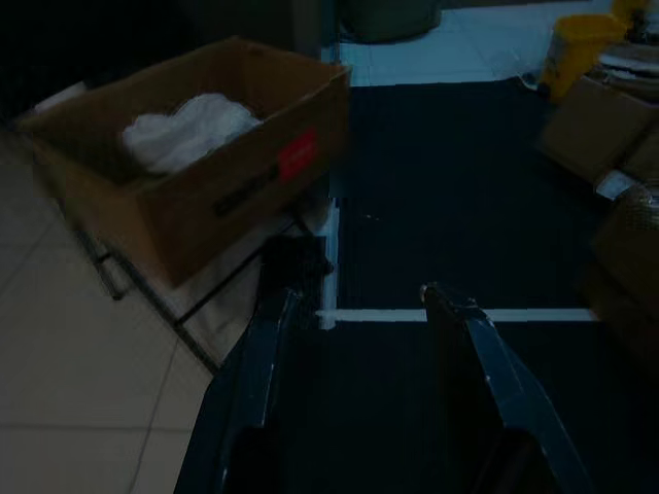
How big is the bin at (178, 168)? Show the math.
Physical size ≈ 52.1 cm
Endpoints: (72, 215), (348, 94)
Apparent size = √((348 - 72)² + (215 - 94)²) = 301 px
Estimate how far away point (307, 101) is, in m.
0.689
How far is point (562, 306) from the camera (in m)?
1.020
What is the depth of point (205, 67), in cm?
86.3
